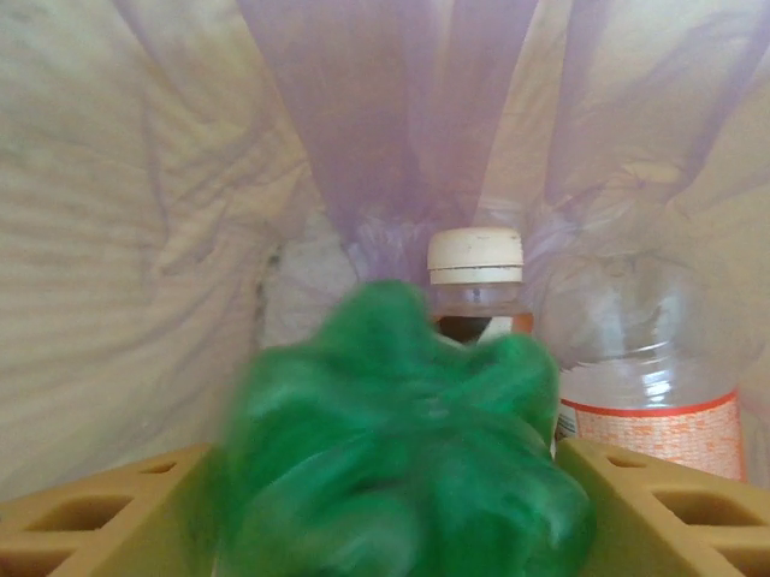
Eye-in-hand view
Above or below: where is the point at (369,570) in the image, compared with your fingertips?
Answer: Below.
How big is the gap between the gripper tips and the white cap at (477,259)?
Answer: 8.5 cm.
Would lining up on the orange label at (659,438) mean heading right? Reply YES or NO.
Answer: YES.
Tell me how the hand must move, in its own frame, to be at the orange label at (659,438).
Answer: 8.0 cm to the right, 2.7 cm down, 3.7 cm forward.
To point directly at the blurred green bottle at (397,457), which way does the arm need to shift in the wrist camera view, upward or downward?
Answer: Up.
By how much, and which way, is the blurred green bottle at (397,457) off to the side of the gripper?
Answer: 0.1 cm to the right.
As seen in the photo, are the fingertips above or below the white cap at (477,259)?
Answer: Below.
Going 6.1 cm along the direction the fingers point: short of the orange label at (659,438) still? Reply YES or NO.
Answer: NO.
